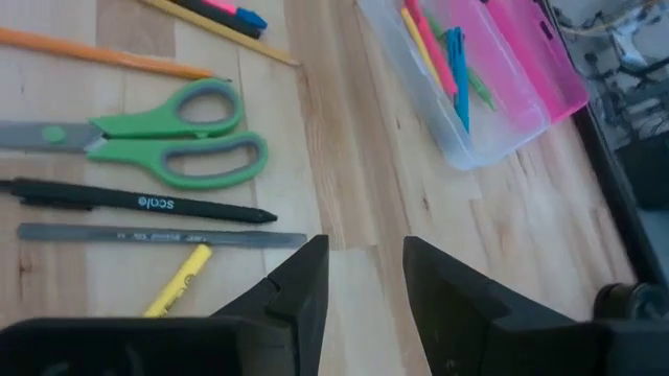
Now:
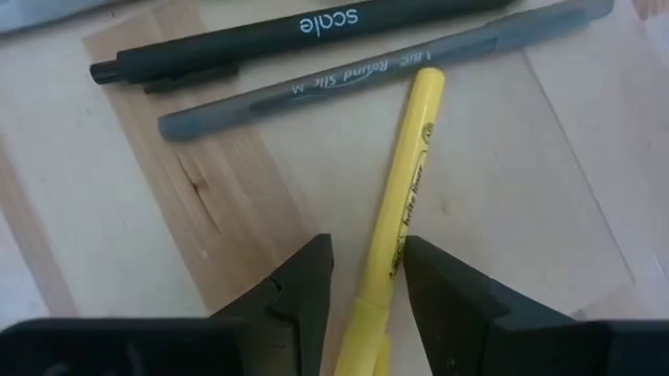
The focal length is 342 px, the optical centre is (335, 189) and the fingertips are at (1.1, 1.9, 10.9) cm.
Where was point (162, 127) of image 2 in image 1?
[21, 228]
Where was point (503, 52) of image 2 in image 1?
[250, 247]
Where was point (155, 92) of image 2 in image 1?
[27, 204]
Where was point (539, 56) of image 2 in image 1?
[269, 255]
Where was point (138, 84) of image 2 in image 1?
[18, 196]
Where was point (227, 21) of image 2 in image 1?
[98, 182]
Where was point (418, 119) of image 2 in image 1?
[186, 270]
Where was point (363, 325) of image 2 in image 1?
out of view
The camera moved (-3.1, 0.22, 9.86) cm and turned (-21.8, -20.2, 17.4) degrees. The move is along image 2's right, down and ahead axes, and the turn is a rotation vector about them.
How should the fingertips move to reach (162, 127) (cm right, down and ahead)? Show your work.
Match in image 1: (21, 228)
Lens distortion: small, but the shift is too small to rely on once the turn is undone
Depth by eye ≈ 9.6 cm
Right of the camera = (x - centre x) · depth / focal length = (162 - 335) · 9.6 / 342 = -4.9 cm
Down from the camera = (y - centre y) · depth / focal length = (127 - 189) · 9.6 / 342 = -1.7 cm
Offset = (right, down, depth) - fingertips = (-4.9, -1.7, 9.6) - (1.1, 1.9, 10.9) = (-6.0, -3.6, -1.3) cm
If I closed now, would that point be between the fingertips? no
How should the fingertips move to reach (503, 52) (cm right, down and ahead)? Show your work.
Match in image 1: (250, 247)
Lens distortion: small
Without the rotation = (250, 247) rotated by (21.8, 20.2, -17.4) degrees = (373, 120)
Shift in x = 373 - 503 = -130 px
Pixels from centre = 373 - 335 = 38 px
Depth = (focal length · move right - pixels from centre · move ahead) / shift = (342 · (-3.1) - 38 · 9.86) / (-130) = (-1060.2 - 374.68) / (-130) = -1434.88 / (-130) = 11.0 cm
Right of the camera = (x - centre x) · depth / focal length = (503 - 335) · 11.0 / 342 = 5.4 cm
Down from the camera = (y - centre y) · depth / focal length = (52 - 189) · 11.0 / 342 = -4.4 cm
Offset = (right, down, depth) - fingertips = (5.4, -4.4, 11.0) - (1.1, 1.9, 10.9) = (4.3, -6.3, 0.1) cm
If I closed now, would that point be between the fingertips? no
